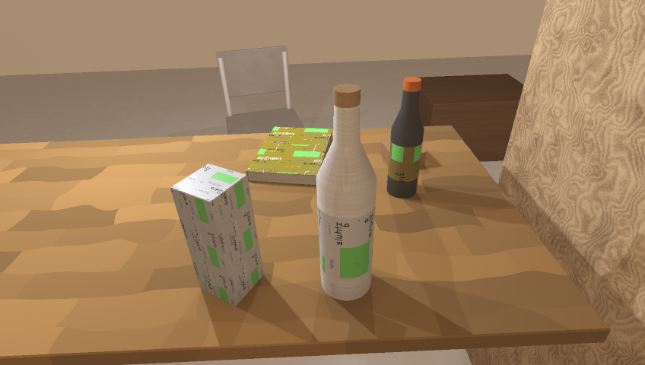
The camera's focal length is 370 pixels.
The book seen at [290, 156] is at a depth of 850 millimeters.
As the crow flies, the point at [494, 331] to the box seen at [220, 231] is 377 millimeters.
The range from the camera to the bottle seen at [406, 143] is 677 millimeters.
